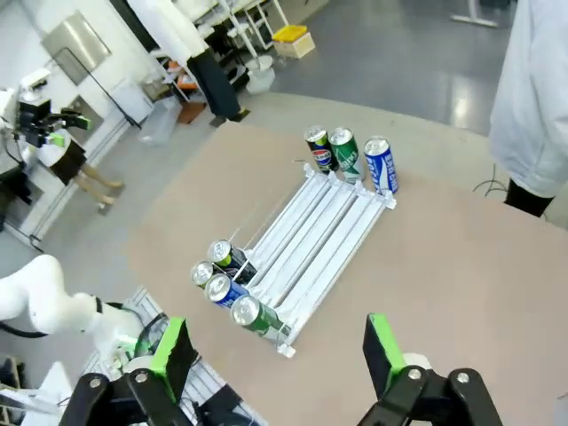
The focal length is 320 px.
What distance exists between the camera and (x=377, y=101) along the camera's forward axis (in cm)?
212.2

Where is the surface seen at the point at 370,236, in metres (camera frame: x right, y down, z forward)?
(0.171, 0.030, 0.633)

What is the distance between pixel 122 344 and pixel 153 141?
2612 millimetres

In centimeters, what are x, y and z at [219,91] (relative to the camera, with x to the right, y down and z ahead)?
(-51.3, -101.8, 237.0)

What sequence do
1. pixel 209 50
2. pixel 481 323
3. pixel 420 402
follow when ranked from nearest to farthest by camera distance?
pixel 420 402 < pixel 481 323 < pixel 209 50

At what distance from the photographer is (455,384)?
0.090 meters

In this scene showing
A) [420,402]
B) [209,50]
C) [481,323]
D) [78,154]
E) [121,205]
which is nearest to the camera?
[420,402]

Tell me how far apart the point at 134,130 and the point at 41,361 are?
2.877 m

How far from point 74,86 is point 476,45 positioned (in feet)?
13.883

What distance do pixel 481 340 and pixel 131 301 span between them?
104.9cm

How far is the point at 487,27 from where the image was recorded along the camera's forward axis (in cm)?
213.0

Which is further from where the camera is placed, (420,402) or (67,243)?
(67,243)

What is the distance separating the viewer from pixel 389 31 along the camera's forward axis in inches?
102.46

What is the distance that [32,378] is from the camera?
207.4cm

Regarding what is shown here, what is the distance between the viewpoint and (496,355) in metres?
0.413

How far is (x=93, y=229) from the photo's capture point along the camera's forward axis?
2.795m

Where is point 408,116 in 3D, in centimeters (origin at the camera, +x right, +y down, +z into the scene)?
(80.8, -68.5, 193.7)

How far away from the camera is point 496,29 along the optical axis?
2.071 m

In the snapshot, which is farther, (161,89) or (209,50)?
(161,89)

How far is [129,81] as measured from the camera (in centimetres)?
331.3

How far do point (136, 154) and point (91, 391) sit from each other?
3.577 m

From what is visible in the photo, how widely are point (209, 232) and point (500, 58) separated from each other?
2.513 metres
